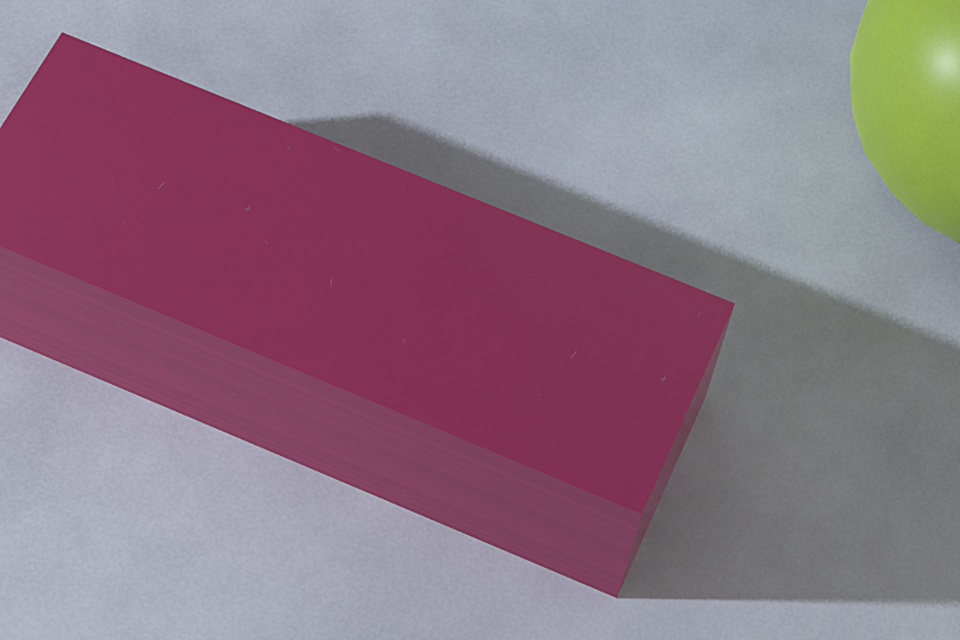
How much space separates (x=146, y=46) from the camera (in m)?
0.533

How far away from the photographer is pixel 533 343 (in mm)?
462

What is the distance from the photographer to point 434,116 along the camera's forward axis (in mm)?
529

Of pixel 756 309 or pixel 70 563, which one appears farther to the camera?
pixel 756 309

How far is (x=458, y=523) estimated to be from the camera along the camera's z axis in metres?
0.480

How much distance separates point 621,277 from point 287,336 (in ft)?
0.204

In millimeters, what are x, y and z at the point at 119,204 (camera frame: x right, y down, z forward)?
(-66, -21, 471)

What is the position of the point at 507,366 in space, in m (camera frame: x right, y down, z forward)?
(0.005, 0.008, 0.460)

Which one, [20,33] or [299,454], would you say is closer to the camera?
[299,454]

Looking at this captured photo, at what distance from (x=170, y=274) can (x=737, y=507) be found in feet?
0.382

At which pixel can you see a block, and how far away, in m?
[348, 312], 0.463 m

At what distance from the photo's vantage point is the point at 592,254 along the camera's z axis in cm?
47.3

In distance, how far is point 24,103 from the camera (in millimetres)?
480

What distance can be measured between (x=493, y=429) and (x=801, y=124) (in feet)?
0.393

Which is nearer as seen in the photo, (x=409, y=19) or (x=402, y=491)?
(x=402, y=491)

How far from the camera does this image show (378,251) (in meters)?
0.470

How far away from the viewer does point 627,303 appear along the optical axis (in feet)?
1.535

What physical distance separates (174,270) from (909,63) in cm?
14.2
